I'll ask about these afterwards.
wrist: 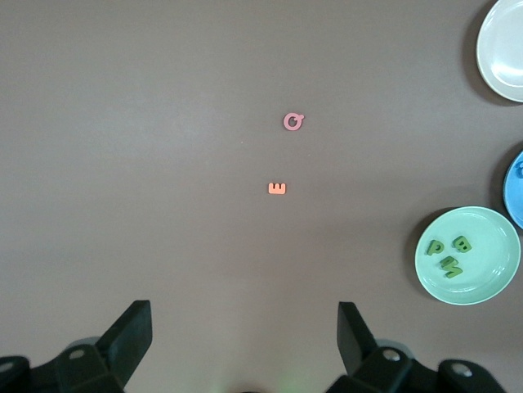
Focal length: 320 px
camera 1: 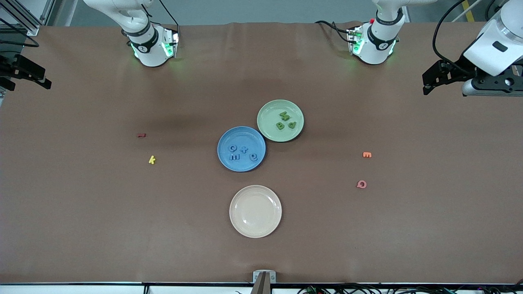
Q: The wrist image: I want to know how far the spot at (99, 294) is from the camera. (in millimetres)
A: ~670 millimeters
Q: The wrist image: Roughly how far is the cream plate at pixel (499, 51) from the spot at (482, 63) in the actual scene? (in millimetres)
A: ~38 millimeters
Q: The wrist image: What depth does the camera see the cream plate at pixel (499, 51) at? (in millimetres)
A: ~560 millimeters
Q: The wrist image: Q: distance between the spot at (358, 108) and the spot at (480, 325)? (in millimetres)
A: ~513 millimeters
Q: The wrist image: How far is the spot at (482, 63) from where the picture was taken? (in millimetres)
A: ~558 millimeters
